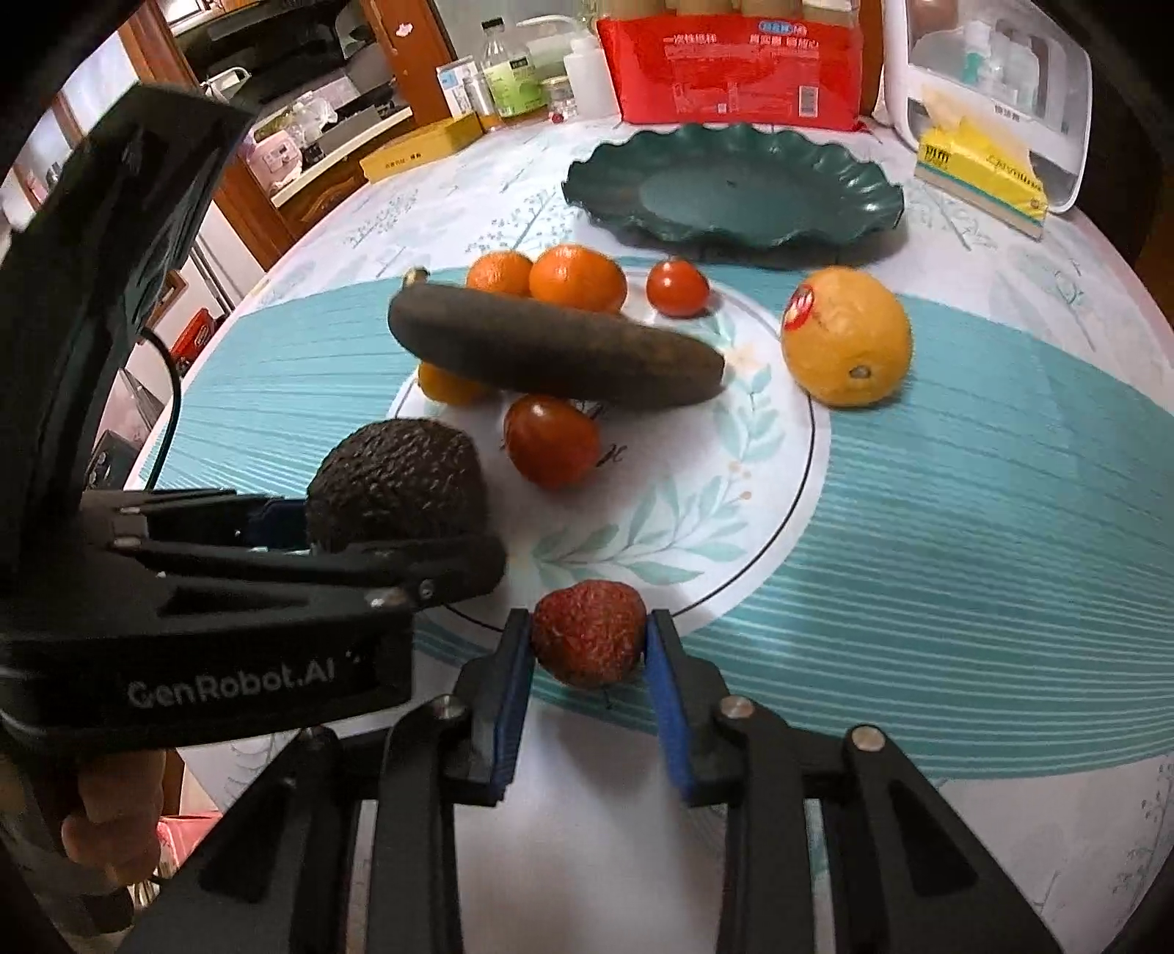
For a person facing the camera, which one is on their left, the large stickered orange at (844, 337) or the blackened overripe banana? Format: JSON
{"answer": "the large stickered orange"}
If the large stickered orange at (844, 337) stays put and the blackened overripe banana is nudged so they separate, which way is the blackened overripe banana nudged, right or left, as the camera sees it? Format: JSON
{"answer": "left"}
